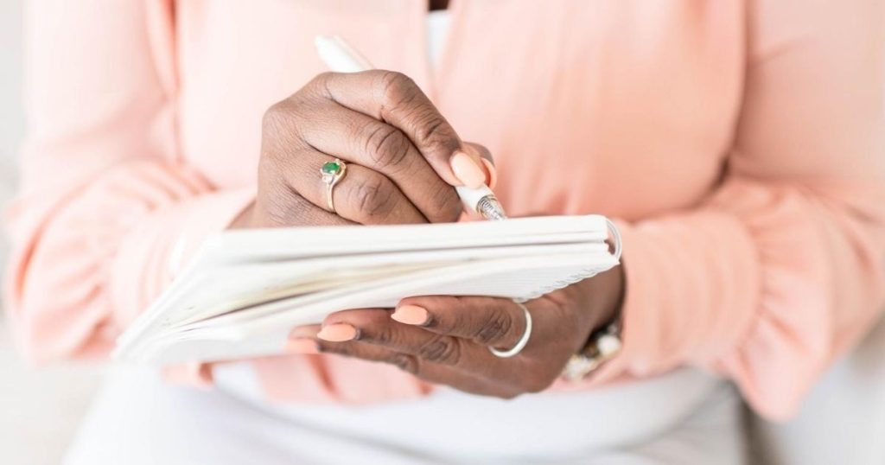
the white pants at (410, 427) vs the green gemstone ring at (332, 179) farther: the white pants
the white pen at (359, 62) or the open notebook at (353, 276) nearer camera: the open notebook
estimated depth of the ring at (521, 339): 49 cm
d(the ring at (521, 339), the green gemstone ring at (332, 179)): 11 cm
